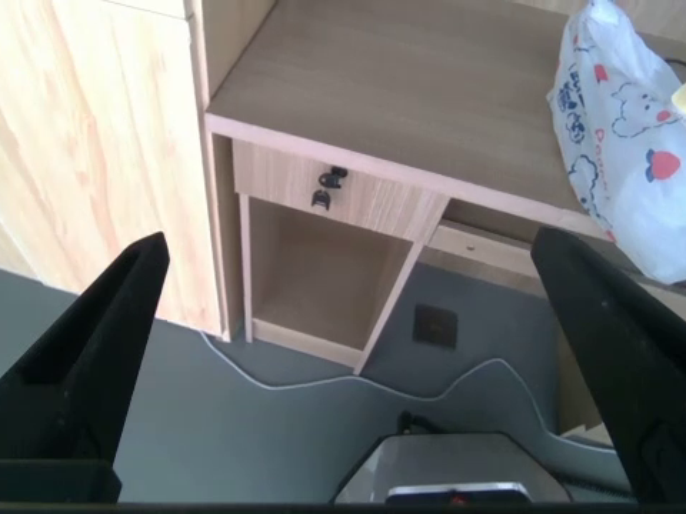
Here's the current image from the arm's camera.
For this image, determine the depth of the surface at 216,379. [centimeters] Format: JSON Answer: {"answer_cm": 108.4}
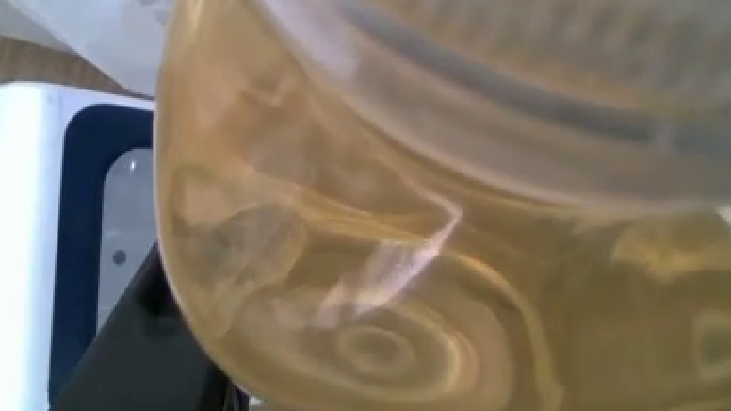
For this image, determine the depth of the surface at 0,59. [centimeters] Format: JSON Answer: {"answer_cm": 20.8}
